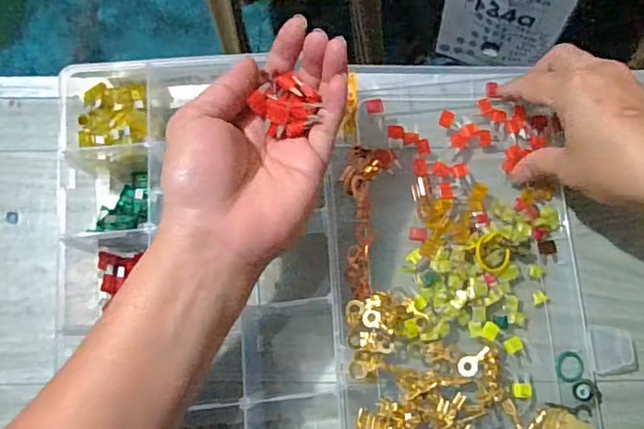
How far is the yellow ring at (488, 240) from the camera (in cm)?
35.5
